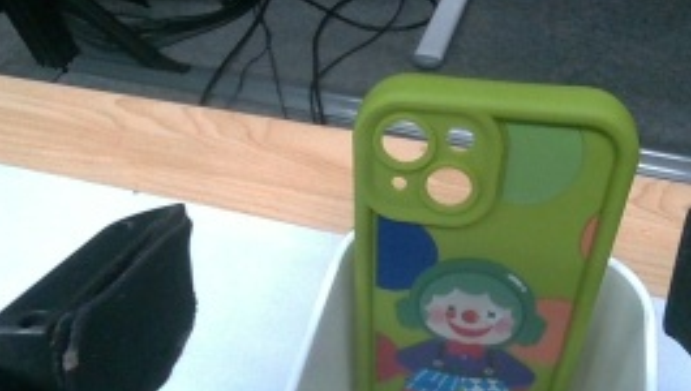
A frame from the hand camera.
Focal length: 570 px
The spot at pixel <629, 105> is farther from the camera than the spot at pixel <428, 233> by 3.5 ft.
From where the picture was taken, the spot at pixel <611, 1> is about 4.9 ft away.
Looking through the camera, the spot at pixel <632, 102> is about 4.1 ft away.
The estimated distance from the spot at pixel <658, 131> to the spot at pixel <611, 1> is 1.6 ft.
